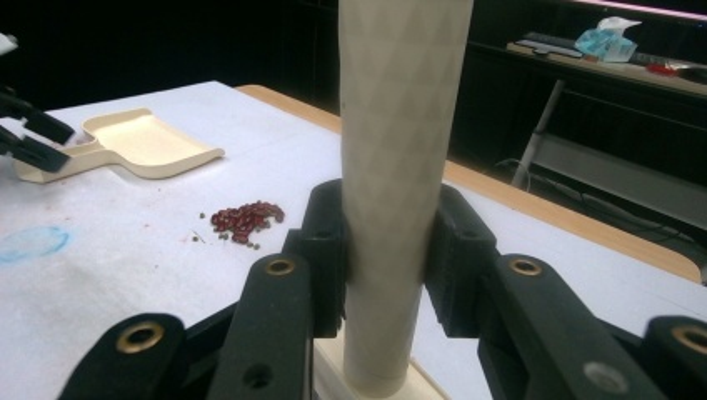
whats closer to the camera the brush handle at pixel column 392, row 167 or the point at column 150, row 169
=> The brush handle at pixel column 392, row 167
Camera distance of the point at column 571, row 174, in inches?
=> About 60.7 in
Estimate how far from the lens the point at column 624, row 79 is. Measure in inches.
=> About 35.6 in
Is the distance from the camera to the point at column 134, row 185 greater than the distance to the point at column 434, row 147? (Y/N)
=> Y
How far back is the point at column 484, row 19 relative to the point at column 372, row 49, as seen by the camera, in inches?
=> About 65.9 in
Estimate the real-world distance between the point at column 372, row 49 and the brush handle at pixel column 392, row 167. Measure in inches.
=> About 0.9 in
